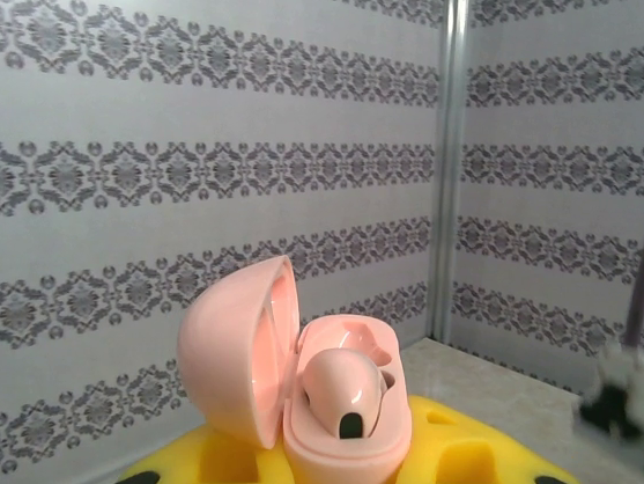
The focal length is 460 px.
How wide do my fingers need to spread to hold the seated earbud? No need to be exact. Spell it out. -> twelve millimetres
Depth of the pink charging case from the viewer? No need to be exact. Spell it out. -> sixty-two millimetres
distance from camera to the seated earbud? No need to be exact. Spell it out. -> sixty-six millimetres
